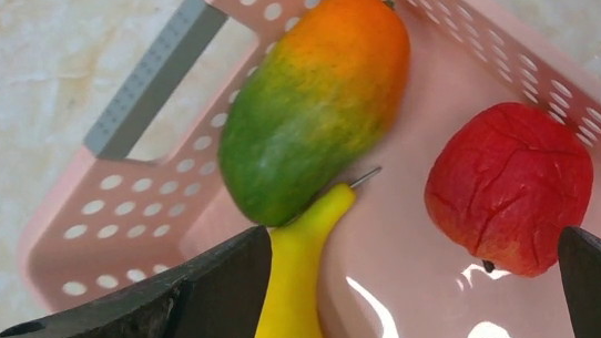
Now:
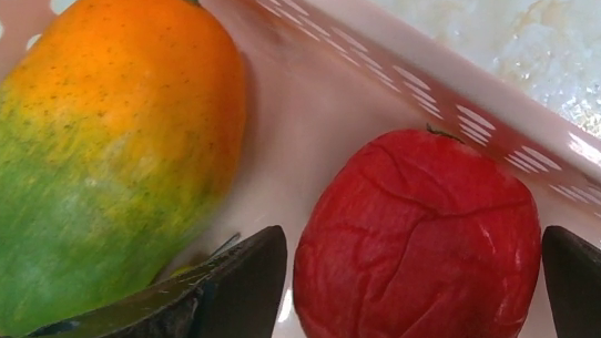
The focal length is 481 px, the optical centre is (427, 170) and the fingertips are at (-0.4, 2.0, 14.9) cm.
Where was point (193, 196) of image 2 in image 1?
[370, 127]
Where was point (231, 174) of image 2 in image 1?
[389, 121]
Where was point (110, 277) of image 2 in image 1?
[309, 171]
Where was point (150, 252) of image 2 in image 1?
[335, 159]
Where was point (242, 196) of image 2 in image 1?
[386, 142]
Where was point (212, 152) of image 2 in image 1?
[387, 101]
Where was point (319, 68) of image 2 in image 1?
[456, 62]
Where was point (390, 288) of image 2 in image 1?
[494, 185]
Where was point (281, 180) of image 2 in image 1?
[417, 133]
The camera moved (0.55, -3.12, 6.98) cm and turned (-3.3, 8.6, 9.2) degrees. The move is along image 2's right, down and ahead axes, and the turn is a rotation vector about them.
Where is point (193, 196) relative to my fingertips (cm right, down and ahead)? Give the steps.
Match in image 1: (370, 127)
Lens distortion: small
Corrected for the turn = (370, 127) rotated by (3.3, -8.6, -9.2) degrees = (286, 113)
Shift in x = 286 - 193 = 93 px
Pixels from centre = 286 - 427 = -141 px
Depth = (focal length × move right - pixels from centre × move ahead) / shift = (481 × 0.55 - (-141) × 6.98) / 93 = (264.55 - (-984.18)) / 93 = 1248.73 / 93 = 13.4 cm
Right of the camera = (x - centre x) × depth / focal length = (193 - 427) × 13.4 / 481 = -6.5 cm
Down from the camera = (y - centre y) × depth / focal length = (196 - 170) × 13.4 / 481 = 0.7 cm
From the fingertips = (right, down, depth) - fingertips = (-6.5, 0.7, 13.4) - (-0.4, 2.0, 14.9) = (-6.1, -1.3, -1.5) cm
Is that point where the fingertips would close? no
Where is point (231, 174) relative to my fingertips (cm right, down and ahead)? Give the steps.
Match in image 1: (389, 121)
Lens distortion: small
Corrected for the turn = (389, 121) rotated by (3.3, -8.6, -9.2) degrees = (305, 104)
Shift in x = 305 - 231 = 74 px
Pixels from centre = 305 - 427 = -122 px
Depth = (focal length × move right - pixels from centre × move ahead) / shift = (481 × 0.55 - (-122) × 6.98) / 74 = (264.55 - (-851.56)) / 74 = 1116.11 / 74 = 15.1 cm
Right of the camera = (x - centre x) × depth / focal length = (231 - 427) × 15.1 / 481 = -6.2 cm
Down from the camera = (y - centre y) × depth / focal length = (174 - 170) × 15.1 / 481 = 0.1 cm
From the fingertips = (right, down, depth) - fingertips = (-6.2, 0.1, 15.1) - (-0.4, 2.0, 14.9) = (-5.8, -1.9, 0.2) cm
Is that point where the fingertips would close? no
